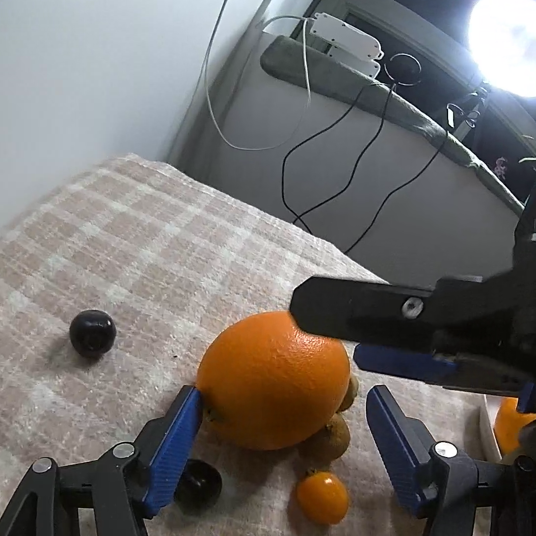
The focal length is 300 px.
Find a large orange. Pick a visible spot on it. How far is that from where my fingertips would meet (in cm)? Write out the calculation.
Where the fingertips would meet: at (284, 390), depth ~ 13.1 cm
Large orange: at (272, 383), depth ~ 11.3 cm
Ahead = object depth - fingertip depth = 11.3 - 13.1 = -1.8 cm
Right of the fingertips ~ -0.5 cm
Down from the fingertips ~ -0.8 cm
Total distance = sqrt(ahead**2 + right**2 + down**2) = sqrt((-1.8)**2 + (-0.5)**2 + (-0.8)**2) = 2.0 cm
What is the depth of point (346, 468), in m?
0.158
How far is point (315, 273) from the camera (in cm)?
26.8
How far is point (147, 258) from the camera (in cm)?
18.8
